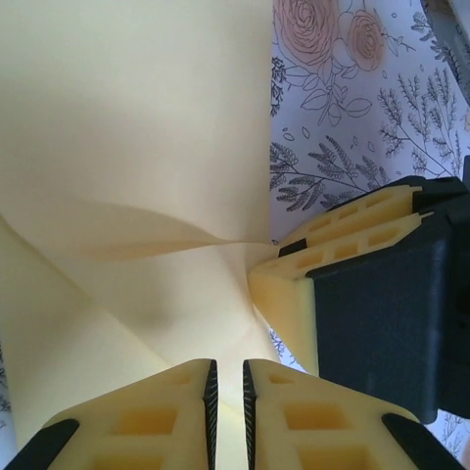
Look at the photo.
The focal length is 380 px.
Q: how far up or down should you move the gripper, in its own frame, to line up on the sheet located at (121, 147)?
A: up 4.6 centimeters
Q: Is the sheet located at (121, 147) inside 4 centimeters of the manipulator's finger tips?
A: no
